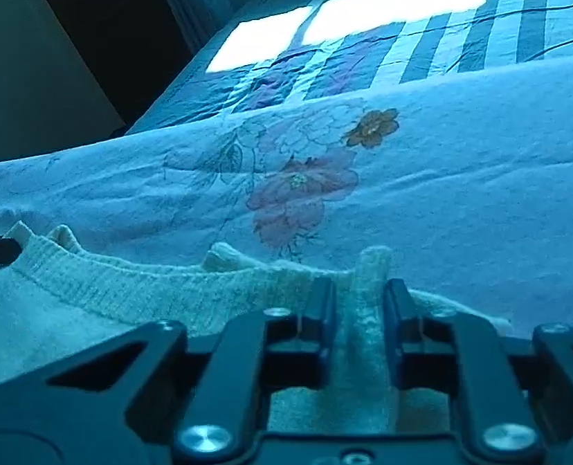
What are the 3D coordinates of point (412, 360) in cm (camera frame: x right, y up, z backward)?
(2.3, -2.5, -9.5)

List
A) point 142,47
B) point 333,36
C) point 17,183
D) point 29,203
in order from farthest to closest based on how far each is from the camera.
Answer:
1. point 142,47
2. point 333,36
3. point 17,183
4. point 29,203

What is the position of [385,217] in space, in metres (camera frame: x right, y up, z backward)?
(0.039, 0.006, -0.204)

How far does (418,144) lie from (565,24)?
0.70 metres

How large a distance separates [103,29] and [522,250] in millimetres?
2561

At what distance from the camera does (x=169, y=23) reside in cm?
208.1

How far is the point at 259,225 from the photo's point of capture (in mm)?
244

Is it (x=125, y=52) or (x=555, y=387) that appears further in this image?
(x=125, y=52)

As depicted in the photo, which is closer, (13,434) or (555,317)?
(13,434)

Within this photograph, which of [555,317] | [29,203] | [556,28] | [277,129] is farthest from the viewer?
[556,28]

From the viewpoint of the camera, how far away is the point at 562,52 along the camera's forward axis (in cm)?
67.2

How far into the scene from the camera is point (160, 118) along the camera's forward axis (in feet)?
4.14

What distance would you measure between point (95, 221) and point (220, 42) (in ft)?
4.27

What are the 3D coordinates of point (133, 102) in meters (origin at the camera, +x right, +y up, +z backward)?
(-0.820, 0.661, -2.591)

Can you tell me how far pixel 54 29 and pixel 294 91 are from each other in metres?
2.07

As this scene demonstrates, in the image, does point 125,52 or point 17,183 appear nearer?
point 17,183

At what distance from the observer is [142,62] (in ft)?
7.68

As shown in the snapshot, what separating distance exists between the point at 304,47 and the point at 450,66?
17.94 inches

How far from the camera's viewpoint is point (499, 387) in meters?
0.07

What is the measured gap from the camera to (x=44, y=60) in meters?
2.42

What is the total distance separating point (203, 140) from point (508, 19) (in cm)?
72.7

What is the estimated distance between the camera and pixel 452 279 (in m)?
0.17

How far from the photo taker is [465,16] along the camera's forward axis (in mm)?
896
